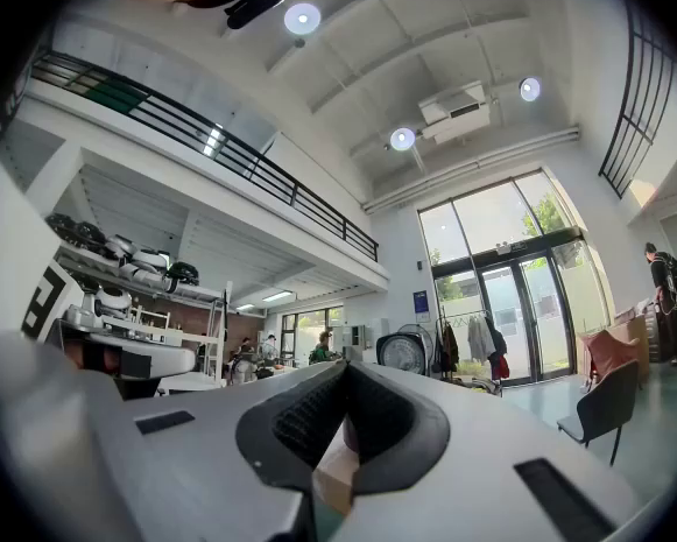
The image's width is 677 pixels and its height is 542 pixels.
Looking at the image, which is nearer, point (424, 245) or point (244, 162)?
point (244, 162)

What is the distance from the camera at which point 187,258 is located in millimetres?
2911

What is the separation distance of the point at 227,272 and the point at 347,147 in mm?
4336

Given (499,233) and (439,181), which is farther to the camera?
(439,181)

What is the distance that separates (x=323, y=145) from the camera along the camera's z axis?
3.779 m

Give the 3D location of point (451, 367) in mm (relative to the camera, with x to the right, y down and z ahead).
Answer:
(1859, 1604, 2357)

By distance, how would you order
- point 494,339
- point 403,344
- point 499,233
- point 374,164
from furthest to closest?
1. point 374,164
2. point 499,233
3. point 494,339
4. point 403,344

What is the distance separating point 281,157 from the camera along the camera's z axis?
2.895 meters

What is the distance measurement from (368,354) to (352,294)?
1.690 m

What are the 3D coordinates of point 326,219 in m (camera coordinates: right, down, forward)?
(-0.230, -0.990, 3.348)

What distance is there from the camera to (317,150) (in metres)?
3.620

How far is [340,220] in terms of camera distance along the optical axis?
3.748 metres

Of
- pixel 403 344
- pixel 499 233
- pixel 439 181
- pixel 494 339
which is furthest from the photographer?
pixel 439 181

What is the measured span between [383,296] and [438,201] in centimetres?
286.0

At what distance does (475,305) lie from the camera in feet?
9.404

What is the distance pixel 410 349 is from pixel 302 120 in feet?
15.553

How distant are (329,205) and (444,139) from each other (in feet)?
10.004

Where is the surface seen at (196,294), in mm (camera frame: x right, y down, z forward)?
(-1428, 220, 1513)

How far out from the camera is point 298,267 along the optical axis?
127.14 inches

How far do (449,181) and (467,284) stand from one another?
2545 mm

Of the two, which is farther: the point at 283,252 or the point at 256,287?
the point at 256,287

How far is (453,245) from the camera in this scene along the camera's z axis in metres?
3.517

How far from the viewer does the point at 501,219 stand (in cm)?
291.6
